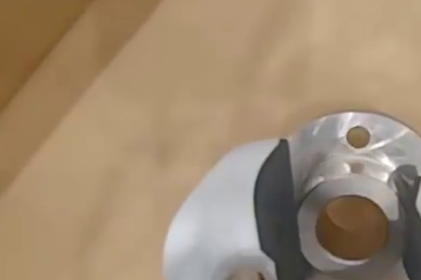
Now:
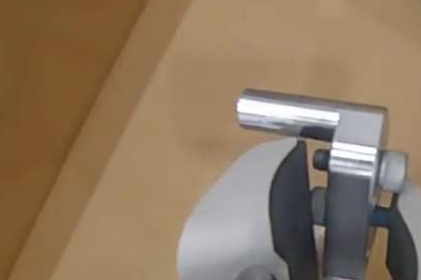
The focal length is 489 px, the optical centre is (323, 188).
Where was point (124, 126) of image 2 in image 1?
out of view
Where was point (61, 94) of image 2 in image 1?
out of view
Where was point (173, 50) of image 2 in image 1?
out of view
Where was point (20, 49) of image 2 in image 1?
out of view
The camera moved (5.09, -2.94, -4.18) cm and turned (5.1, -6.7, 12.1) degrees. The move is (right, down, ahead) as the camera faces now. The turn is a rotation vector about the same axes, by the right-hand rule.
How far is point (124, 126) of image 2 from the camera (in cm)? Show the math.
Match in image 1: out of view, so can't triangulate
Depth by eye ≈ 20.2 cm
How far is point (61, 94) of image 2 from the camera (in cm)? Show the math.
Match in image 1: out of view, so can't triangulate
Depth by eye ≈ 18.3 cm
